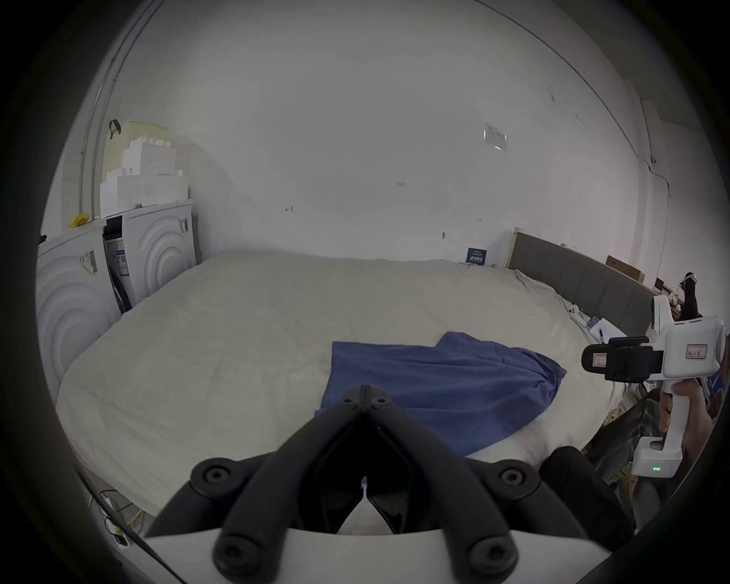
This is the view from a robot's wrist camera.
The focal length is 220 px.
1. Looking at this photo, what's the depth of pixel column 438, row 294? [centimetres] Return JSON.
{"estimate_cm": 84}
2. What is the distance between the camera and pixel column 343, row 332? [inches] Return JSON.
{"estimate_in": 21}
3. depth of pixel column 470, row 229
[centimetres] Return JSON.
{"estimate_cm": 135}
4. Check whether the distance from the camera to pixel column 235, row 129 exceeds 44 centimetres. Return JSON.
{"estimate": true}
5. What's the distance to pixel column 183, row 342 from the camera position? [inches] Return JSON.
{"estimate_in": 16}
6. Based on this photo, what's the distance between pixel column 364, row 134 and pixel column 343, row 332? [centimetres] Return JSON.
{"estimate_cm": 112}
